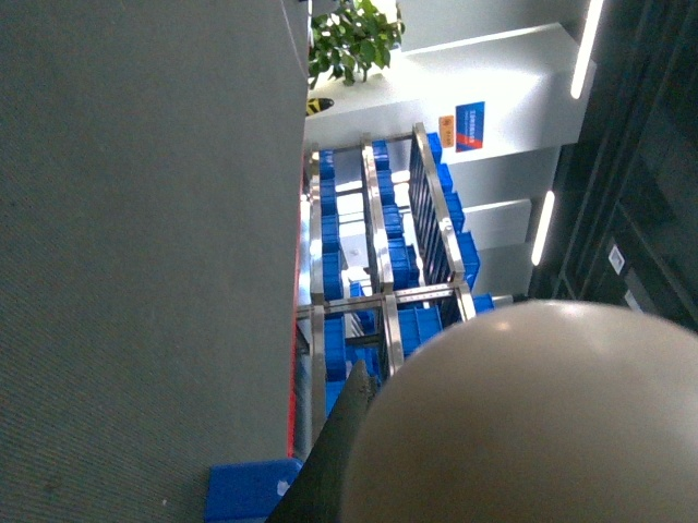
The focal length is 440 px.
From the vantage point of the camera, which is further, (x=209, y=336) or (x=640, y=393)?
(x=209, y=336)

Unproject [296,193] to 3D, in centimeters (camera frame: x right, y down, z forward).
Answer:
(-13.7, -17.1, 96.1)

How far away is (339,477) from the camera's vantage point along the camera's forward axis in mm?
84

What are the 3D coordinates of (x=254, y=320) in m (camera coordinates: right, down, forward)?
(-0.139, 0.067, 0.586)

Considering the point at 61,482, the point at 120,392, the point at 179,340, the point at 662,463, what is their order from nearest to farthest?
the point at 662,463
the point at 61,482
the point at 120,392
the point at 179,340

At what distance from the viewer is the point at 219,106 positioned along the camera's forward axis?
56.2 cm

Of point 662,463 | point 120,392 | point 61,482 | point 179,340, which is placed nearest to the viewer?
point 662,463

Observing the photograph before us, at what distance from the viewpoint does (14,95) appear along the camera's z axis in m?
0.236

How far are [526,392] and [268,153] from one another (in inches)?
29.95

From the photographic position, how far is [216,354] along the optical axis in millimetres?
451

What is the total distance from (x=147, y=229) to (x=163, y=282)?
0.150 feet

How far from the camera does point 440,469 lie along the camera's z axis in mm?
70

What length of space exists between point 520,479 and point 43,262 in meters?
0.269

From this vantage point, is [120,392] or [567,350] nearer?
[567,350]

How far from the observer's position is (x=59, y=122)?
266 mm

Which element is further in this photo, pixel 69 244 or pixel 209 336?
pixel 209 336

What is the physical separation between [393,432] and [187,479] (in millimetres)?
353

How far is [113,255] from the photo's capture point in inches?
11.99

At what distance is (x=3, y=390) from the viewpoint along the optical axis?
0.686 feet

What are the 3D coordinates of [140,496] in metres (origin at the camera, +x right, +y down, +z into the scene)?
(-0.151, 0.156, 0.301)

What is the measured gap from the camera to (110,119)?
1.050ft

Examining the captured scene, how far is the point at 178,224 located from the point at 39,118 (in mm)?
160

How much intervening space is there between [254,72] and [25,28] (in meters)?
0.540
